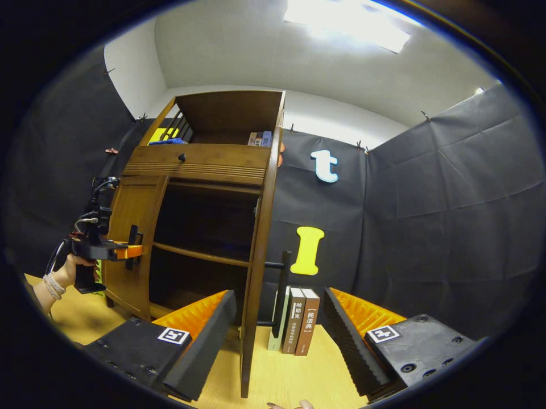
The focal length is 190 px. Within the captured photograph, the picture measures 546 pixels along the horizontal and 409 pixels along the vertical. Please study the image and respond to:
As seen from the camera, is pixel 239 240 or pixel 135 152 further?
pixel 239 240

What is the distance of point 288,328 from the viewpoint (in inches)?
17.05

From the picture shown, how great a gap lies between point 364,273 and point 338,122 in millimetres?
1747

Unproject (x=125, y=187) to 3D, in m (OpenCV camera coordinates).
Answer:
(-0.524, -0.073, 0.488)

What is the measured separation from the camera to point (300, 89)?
1.90 meters

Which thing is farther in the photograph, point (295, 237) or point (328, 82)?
point (328, 82)

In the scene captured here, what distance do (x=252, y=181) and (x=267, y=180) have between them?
0.990 ft

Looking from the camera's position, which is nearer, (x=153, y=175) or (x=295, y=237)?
(x=153, y=175)

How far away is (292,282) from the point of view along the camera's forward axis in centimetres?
96.8

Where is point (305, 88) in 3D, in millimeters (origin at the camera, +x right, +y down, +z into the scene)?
(397, -1693, 1869)

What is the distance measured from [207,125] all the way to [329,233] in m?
1.05

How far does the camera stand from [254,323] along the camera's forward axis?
0.499 ft

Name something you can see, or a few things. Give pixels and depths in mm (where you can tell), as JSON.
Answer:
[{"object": "ceiling light", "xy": [347, 25]}, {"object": "shoe cabinet", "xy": [197, 162], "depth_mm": 523}]

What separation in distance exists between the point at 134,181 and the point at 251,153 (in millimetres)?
424

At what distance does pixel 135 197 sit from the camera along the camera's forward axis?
0.47 m

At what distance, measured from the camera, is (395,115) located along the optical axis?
1.92 m

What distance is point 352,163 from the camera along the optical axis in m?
1.21

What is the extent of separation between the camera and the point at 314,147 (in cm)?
122.6
